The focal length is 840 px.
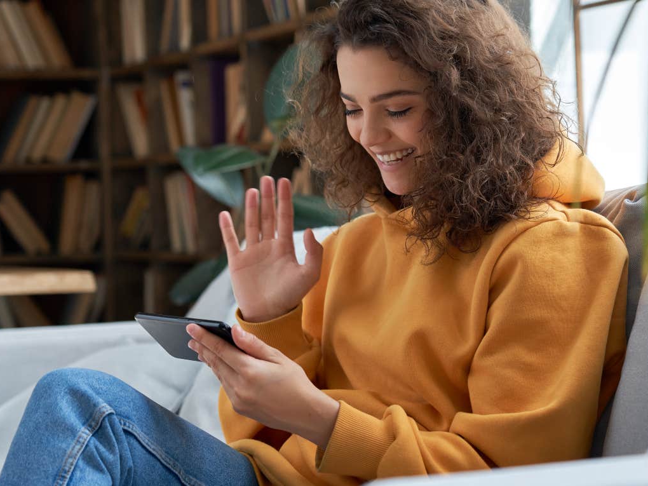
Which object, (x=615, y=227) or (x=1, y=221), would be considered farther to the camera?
(x=1, y=221)

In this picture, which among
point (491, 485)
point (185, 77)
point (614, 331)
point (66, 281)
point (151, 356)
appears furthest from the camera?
point (185, 77)

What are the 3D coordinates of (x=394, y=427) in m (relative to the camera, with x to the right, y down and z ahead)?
(0.08, 0.22, 0.98)

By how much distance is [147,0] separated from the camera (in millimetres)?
3413

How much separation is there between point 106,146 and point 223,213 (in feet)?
8.11

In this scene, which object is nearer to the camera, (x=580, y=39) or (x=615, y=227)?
(x=615, y=227)

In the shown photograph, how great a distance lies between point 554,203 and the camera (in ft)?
3.59

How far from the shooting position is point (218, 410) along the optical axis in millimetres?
1431

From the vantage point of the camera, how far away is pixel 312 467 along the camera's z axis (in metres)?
1.11

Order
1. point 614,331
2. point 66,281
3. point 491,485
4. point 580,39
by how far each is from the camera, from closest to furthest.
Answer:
point 491,485
point 614,331
point 580,39
point 66,281

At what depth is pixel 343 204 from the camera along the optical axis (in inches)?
54.4

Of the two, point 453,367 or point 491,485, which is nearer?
point 491,485

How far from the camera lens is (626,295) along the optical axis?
1.03 m

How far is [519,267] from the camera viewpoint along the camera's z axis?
100 cm

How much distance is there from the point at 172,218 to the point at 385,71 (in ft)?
7.76

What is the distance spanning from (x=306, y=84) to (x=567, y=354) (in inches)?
26.7

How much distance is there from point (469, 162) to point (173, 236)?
242cm

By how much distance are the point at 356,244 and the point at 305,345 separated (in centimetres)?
18

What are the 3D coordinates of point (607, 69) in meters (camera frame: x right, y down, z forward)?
(0.14, -0.09, 0.41)

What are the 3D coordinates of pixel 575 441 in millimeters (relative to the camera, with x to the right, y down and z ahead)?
(286, 226, 942)

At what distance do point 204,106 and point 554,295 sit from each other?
231 cm

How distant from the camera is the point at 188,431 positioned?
3.57 feet

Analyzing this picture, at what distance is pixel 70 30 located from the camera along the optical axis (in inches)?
149
